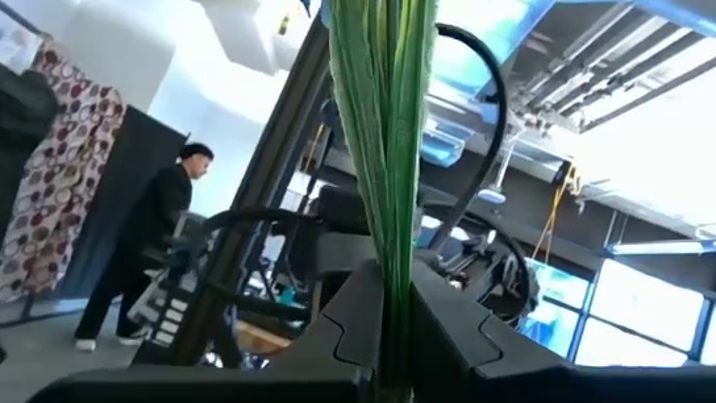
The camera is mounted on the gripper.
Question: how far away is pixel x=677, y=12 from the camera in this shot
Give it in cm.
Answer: 172.3 cm.

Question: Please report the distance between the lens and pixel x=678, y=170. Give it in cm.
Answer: 353.6 cm.

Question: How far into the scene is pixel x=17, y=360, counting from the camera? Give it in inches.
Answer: 104.5 in.

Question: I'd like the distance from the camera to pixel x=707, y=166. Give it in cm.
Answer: 335.5 cm.

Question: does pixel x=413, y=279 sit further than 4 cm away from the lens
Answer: Yes.

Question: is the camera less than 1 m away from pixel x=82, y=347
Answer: No.

